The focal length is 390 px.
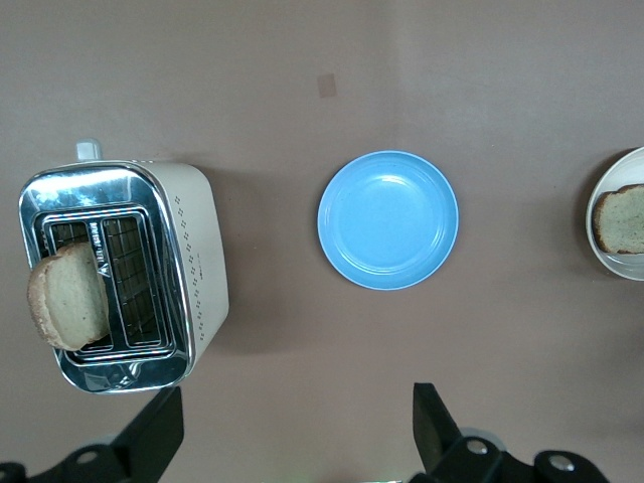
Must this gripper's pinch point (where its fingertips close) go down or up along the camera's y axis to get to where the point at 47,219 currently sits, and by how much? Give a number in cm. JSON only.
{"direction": "up", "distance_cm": 8.8}

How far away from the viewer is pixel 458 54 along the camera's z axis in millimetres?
527

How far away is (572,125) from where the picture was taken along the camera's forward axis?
54.7cm

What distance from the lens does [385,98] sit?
0.537 m

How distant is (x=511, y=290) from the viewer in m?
0.594

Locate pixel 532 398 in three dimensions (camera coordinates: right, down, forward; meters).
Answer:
(0.339, 0.250, 0.631)

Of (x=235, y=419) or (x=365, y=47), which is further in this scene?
(x=235, y=419)

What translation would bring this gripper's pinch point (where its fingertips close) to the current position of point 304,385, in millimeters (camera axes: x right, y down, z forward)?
(-23, 162, 459)

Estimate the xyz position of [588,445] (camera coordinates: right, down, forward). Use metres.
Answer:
(0.441, 0.335, 0.649)

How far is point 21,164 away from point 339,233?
46.2cm

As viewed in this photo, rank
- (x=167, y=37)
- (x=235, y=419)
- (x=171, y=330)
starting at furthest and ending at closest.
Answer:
1. (x=235, y=419)
2. (x=167, y=37)
3. (x=171, y=330)

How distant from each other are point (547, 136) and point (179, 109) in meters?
0.519

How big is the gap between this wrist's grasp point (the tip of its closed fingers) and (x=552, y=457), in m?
0.095

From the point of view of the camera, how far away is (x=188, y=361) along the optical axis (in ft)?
1.384

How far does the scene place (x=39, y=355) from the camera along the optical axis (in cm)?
60.6

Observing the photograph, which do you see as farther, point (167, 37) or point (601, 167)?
point (601, 167)

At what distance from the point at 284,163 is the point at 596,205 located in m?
0.457

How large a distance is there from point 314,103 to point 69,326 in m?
0.396

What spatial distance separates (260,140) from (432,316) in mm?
367

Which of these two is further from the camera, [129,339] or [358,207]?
[358,207]

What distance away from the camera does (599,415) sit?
2.094 feet

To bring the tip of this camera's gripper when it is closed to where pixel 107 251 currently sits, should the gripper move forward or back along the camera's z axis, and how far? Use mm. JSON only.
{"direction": "forward", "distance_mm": 230}

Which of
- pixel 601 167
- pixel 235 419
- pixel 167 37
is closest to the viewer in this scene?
pixel 167 37

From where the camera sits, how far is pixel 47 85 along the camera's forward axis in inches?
20.82

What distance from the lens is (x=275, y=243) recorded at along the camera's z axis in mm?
576

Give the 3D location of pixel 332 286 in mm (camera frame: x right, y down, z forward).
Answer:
(11, 61, 590)

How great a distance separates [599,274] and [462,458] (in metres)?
0.622
